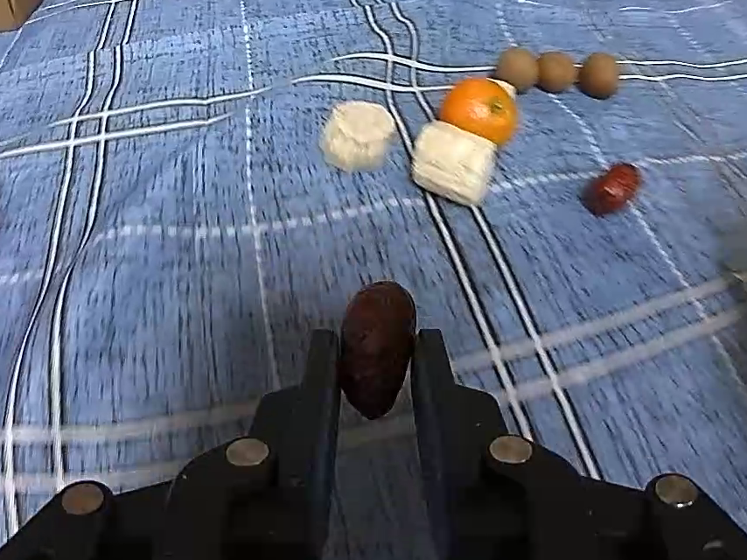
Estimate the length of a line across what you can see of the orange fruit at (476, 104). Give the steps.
True size ≈ 3.1 cm
Edge pixels: (449, 92), (517, 123)
Apparent size = √((517 − 449)² + (123 − 92)²) = 75 px
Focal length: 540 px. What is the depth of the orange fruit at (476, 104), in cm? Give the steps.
Distance from the camera = focal length × true size ÷ apparent size = 540 × 3.1 ÷ 75 = 22.3 cm
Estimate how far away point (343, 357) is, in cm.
11.8
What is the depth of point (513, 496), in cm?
6.9
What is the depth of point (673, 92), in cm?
27.9
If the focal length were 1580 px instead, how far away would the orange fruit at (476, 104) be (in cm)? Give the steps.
Distance from the camera = focal length × true size ÷ apparent size = 1580 × 3.1 ÷ 75 = 65.3 cm
